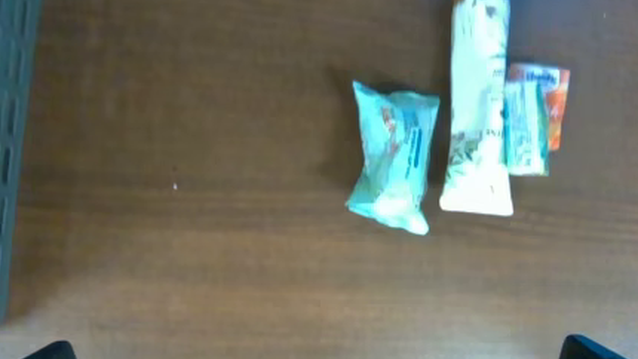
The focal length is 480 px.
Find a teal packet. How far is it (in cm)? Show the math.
Location: (398, 114)
Endpoints: (385, 225), (396, 92)
Apparent size = √((396 − 385)² + (225 − 92)²) = 133 px
True size ≈ 11.3 cm
Depth = focal length × true size / apparent size = 480 × 11.3 / 133 = 40.8 cm
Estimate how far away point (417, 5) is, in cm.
44.5
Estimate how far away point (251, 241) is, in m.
0.42
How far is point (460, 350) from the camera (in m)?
0.44
